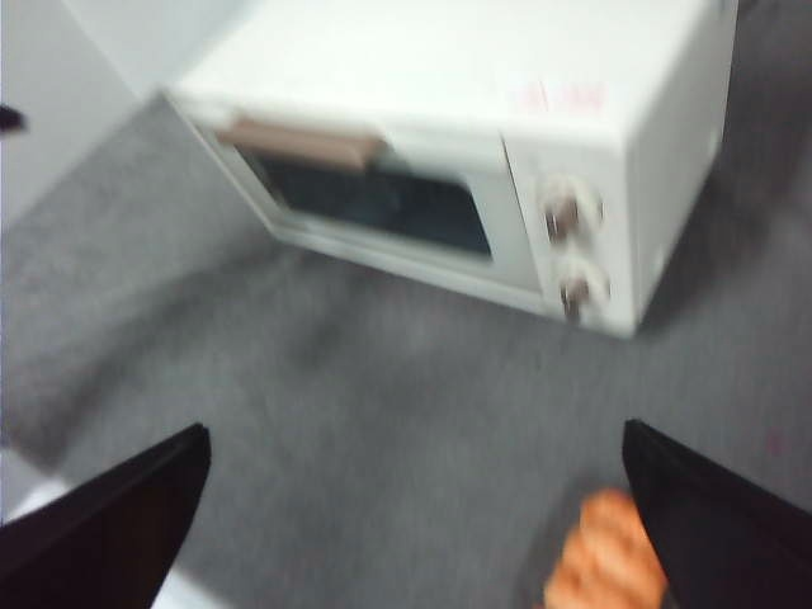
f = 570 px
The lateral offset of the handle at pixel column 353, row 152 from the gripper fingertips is 37 millimetres to the left.
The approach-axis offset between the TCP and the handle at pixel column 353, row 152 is 242 millimetres.
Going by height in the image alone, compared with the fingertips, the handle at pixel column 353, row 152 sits higher.
